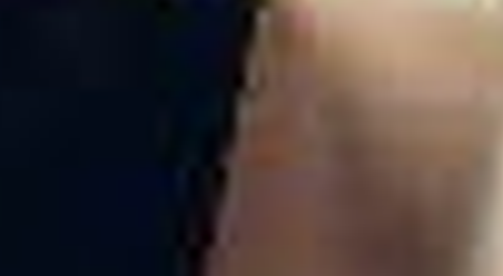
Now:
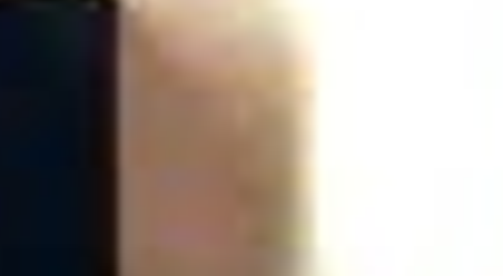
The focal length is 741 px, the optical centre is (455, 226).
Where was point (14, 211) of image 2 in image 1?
[114, 213]
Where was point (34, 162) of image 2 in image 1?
[142, 157]
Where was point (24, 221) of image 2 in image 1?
[122, 221]
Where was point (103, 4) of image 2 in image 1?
out of view
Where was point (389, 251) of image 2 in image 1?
out of view
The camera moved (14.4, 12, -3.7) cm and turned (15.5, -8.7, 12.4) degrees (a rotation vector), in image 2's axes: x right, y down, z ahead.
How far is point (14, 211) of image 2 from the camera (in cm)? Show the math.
In image 1: (114, 213)
Lens distortion: too large to triangulate
Estimated depth ≈ 36.9 cm
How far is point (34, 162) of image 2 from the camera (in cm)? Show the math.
In image 1: (142, 157)
Lens distortion: too large to triangulate
Estimated depth ≈ 37.5 cm
